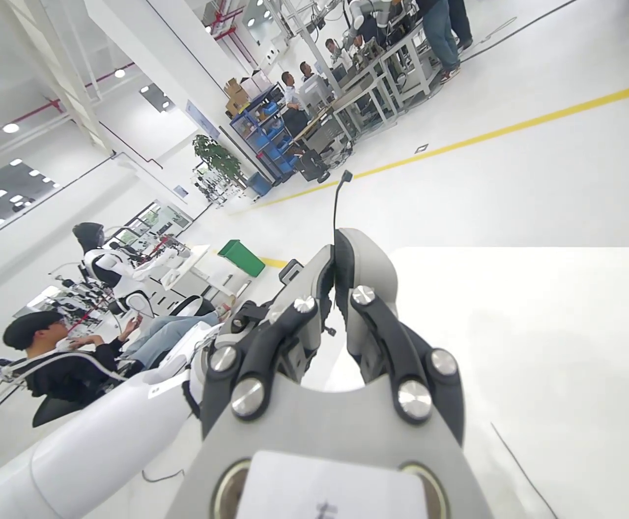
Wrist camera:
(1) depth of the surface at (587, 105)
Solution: About 1.40 meters
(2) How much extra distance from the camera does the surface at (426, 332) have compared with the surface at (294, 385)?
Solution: About 0.33 meters
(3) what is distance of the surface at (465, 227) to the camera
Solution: About 1.38 meters
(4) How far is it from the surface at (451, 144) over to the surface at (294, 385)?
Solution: About 2.51 meters
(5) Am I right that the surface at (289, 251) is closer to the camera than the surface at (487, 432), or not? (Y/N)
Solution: N
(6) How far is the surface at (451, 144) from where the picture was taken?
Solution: About 2.08 meters
